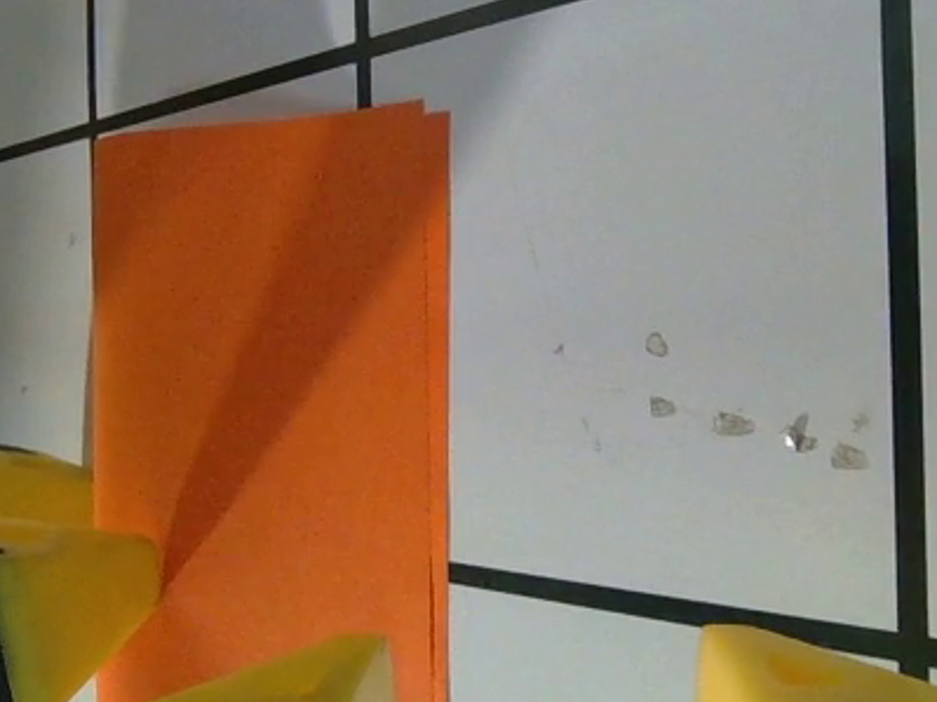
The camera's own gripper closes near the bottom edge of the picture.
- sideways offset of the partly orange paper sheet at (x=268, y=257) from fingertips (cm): left 5.4
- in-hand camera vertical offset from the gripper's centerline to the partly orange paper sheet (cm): up 0.2
